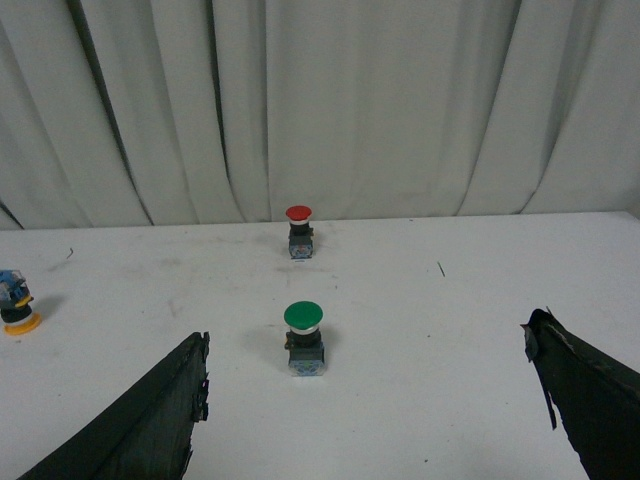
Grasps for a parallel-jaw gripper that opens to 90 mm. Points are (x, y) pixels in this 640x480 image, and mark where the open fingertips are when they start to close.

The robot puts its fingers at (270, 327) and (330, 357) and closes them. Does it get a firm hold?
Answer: Yes

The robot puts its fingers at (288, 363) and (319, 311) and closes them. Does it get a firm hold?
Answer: Yes

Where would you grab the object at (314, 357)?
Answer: [[275, 337], [332, 333]]

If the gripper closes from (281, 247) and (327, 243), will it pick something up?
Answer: No

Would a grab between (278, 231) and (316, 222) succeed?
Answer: Yes

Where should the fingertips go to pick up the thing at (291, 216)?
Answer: [[280, 230], [318, 228]]

